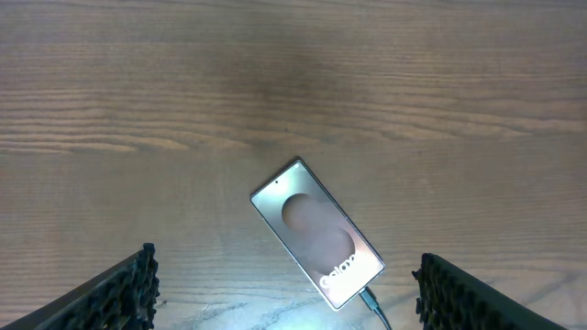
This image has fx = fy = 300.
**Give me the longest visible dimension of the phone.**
6.5 inches

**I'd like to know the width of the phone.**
3.1 inches

